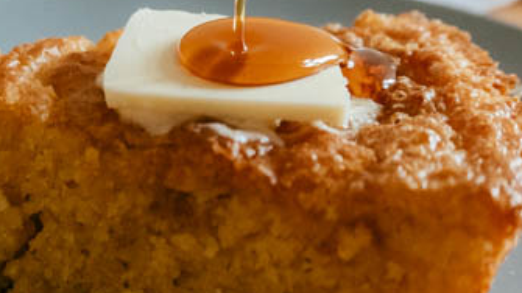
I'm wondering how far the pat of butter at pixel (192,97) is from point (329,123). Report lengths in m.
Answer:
0.025
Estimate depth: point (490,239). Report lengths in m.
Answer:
0.272
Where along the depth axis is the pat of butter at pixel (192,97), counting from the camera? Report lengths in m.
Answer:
0.295
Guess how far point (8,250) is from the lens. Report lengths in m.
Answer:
0.308
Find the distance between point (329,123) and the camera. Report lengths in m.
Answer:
0.295
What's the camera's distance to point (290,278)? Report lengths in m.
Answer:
0.285
